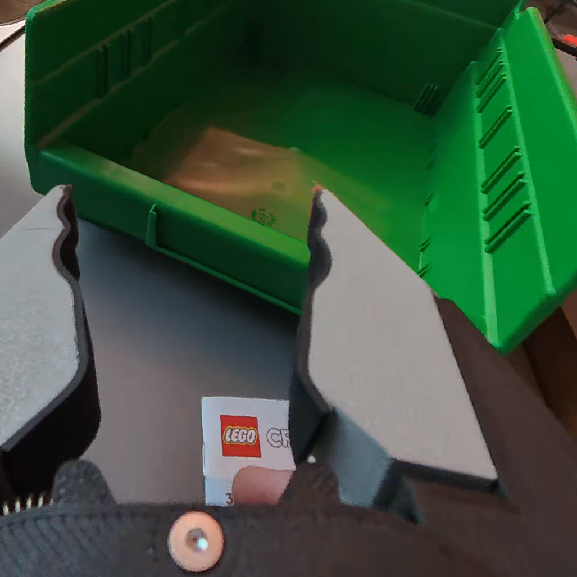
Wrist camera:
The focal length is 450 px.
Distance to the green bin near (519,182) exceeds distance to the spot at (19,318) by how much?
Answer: 14.2 cm
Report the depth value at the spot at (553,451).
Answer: 7.6 cm
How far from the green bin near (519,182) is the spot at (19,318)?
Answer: 21.1 cm
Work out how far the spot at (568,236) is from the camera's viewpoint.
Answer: 17.6 cm
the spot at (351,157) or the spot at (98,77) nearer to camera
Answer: the spot at (98,77)
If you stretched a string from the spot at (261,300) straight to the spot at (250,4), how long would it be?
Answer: 28.2 cm
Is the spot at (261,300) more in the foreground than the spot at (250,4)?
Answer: yes
